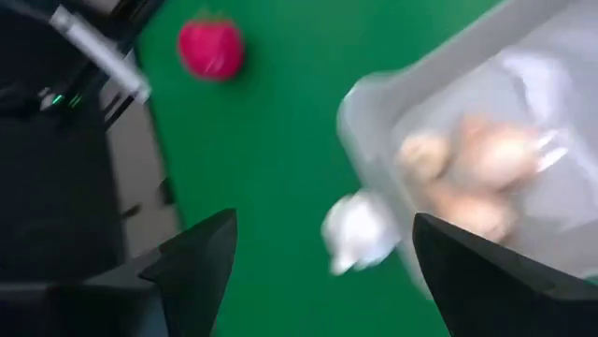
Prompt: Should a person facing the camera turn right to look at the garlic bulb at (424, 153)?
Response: no

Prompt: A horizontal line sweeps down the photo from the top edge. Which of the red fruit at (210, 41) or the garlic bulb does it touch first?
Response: the red fruit

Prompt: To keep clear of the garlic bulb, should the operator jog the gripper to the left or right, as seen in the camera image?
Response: left

